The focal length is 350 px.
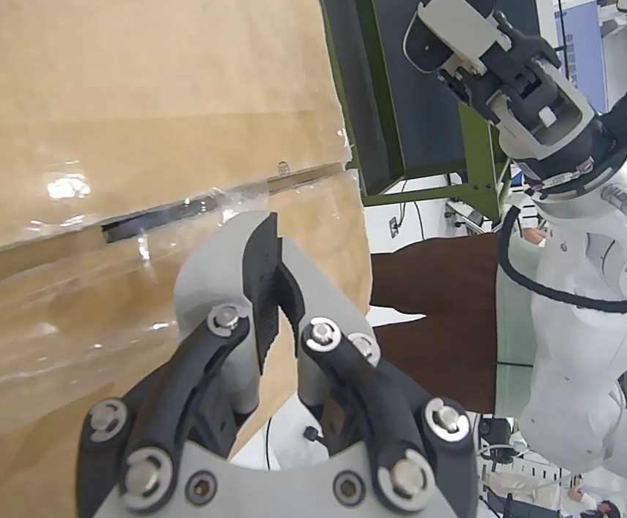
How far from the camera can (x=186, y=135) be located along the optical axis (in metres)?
0.153

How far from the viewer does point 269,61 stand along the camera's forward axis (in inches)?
7.82

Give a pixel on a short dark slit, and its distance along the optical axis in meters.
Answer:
(154, 213), 0.143 meters

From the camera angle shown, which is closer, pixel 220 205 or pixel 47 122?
pixel 47 122

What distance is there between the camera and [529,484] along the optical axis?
13.590ft

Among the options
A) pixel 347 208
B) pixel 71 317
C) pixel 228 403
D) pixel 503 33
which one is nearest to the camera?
pixel 228 403

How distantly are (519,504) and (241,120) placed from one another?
532.2 centimetres

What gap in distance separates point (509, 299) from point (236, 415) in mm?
672

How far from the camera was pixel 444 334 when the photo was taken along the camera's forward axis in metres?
0.769

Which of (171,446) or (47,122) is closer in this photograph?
(171,446)

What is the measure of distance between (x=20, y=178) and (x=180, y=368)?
0.278ft

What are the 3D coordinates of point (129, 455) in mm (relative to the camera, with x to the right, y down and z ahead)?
(-33, 35, 60)

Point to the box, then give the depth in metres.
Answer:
(43, 35), 0.103 metres

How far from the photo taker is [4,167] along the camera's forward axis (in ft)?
0.316

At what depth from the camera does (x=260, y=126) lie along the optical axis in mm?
194

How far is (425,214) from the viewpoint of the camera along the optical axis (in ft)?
9.199

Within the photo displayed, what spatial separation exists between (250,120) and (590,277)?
31.9cm

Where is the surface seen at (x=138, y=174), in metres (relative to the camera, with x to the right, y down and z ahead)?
(-0.071, -0.034, 0.134)

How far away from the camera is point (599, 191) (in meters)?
0.242
